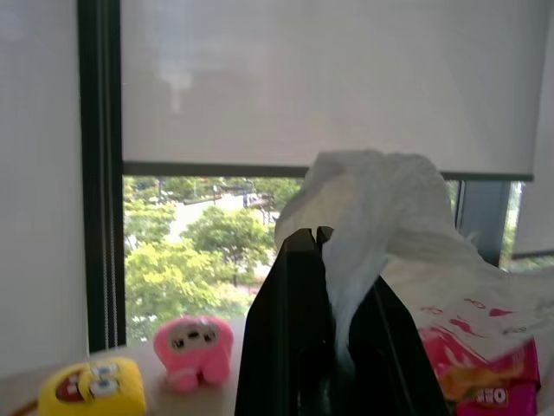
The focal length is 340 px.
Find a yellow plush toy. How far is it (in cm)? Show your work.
Pixel: (87, 391)
Edges: (42, 386), (143, 386)
Span in the image = 143 - 42 = 101 px
Real span: about 9.1 cm
Distance from the camera = focal length * real span / span in the image = 340 * 9.1 / 101 = 30.6 cm
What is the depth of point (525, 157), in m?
1.022
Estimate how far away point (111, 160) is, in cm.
59.4
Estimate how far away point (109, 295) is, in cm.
61.7
